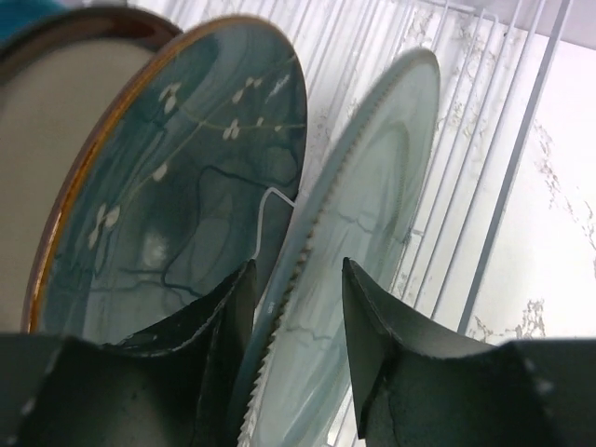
true distance the surface at column 128, row 159 to the surface at column 528, row 326: 12.0 inches
lens-to-surface at column 128, row 159 distance: 4.6 inches
camera range to the surface at column 528, row 326: 11.2 inches
the surface at column 462, row 214 distance from viewpoint: 11.8 inches
the surface at column 150, row 403 depth: 2.0 inches
